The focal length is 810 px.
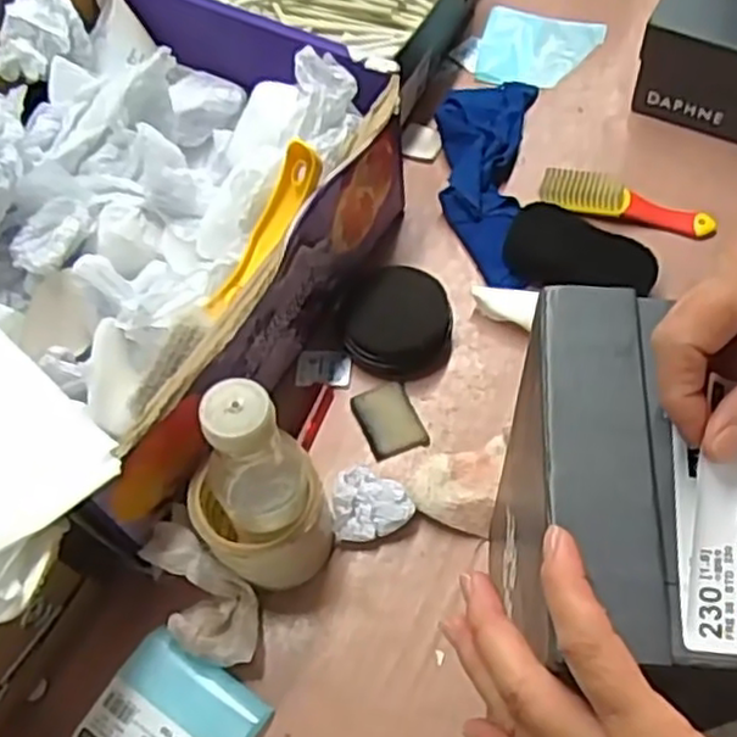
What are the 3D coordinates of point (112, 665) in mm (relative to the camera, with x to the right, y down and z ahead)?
(-179, 210, 573)

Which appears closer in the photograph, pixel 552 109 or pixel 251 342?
pixel 251 342

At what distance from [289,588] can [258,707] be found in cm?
8.5

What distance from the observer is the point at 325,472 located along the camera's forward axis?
2.128ft

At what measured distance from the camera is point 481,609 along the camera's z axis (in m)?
0.295

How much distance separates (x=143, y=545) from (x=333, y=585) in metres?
0.137

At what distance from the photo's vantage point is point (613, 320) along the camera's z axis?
334mm

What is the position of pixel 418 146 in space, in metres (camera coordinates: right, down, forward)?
(0.050, -0.210, 0.799)

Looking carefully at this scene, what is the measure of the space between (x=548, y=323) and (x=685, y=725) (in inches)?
6.38

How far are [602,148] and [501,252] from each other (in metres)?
0.181

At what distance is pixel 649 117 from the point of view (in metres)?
0.791

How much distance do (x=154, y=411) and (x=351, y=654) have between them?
8.66 inches

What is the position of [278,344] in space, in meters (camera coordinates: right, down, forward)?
(-0.067, -0.017, 0.633)

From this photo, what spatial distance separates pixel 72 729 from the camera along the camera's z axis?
1.824ft

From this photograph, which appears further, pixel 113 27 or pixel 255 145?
pixel 113 27

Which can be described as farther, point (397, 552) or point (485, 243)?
point (485, 243)

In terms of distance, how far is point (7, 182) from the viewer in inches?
23.59

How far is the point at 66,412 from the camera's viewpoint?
498 mm

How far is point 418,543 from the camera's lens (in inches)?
23.53

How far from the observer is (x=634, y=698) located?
24.6 centimetres

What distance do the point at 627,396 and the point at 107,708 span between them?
0.425 meters

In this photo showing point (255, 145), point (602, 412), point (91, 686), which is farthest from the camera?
point (255, 145)

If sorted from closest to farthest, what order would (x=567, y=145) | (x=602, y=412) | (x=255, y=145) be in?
(x=602, y=412) < (x=255, y=145) < (x=567, y=145)
